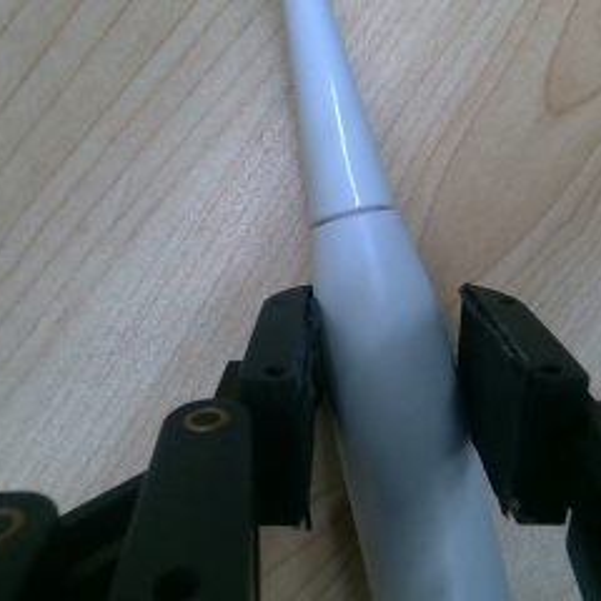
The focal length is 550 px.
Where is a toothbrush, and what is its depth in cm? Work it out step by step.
Position in the image: (416, 484)
Edge pixels: (324, 315), (432, 291)
Span in pixels = √((432 - 324)² + (315 - 291)²) = 111 px
Real span ≈ 1.8 cm
Depth = focal length · real span / span in pixels = 550 · 1.8 / 111 = 8.9 cm
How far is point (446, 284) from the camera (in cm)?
11.4
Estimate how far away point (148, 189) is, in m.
0.110
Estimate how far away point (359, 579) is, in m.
0.112
